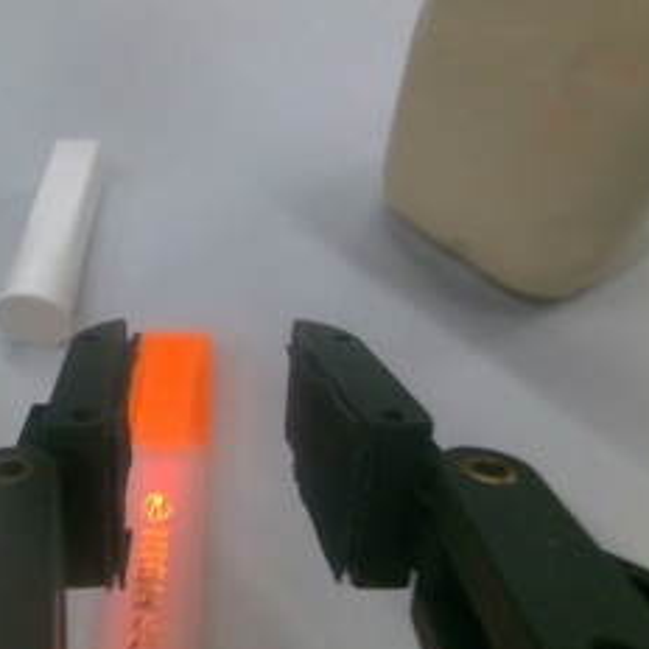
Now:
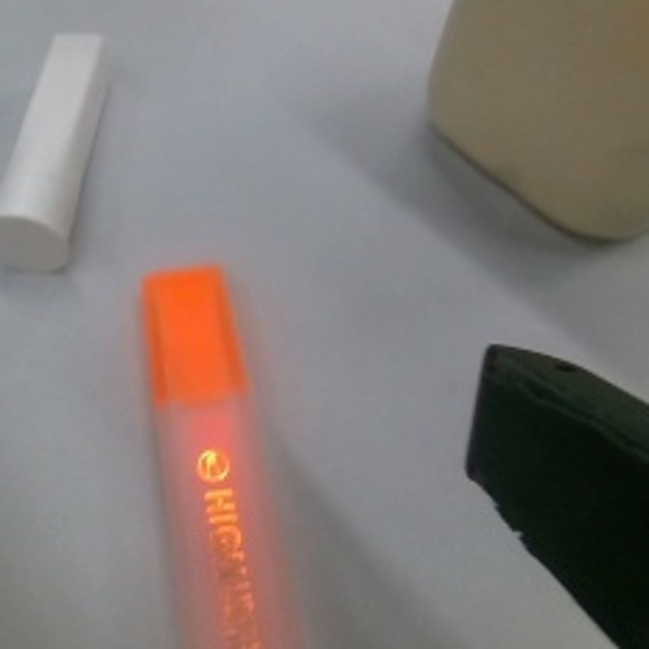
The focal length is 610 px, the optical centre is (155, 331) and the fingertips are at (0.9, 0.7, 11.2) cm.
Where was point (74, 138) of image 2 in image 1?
[75, 227]
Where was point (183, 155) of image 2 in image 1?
[173, 239]
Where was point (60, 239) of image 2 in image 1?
[64, 313]
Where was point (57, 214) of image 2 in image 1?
[62, 291]
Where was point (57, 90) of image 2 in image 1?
[60, 187]
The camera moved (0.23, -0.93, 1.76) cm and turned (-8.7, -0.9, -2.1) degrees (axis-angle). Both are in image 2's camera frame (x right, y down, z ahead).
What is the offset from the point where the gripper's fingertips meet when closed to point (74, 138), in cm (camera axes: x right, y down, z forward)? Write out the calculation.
Same point in image 1: (75, 227)
Lens distortion: small
Corrected for the turn = (75, 227) rotated by (8.7, 0.9, 2.1) degrees = (88, 126)
Disparity in x = 88 − 74 = 14 px
Pixels from centre = 88 − 155 = -67 px
Depth = (focal length × move right − pixels from centre × move ahead) ÷ disparity = (610 × 0.23 − (-67) × 1.76) ÷ 14 = (140.3 − (-117.92)) ÷ 14 = 258.22 ÷ 14 = 18.4 cm
Right of the camera = (x − centre x) × depth ÷ focal length = (74 − 155) × 18.4 ÷ 610 = -2.4 cm
Down from the camera = (y − centre y) × depth ÷ focal length = (138 − 331) × 18.4 ÷ 610 = -5.8 cm
Offset = (right, down, depth) − fingertips = (-2.4, -5.8, 18.4) − (0.9, 0.7, 11.2) = (-3.3, -6.5, 7.2) cm
Between the fingers? no
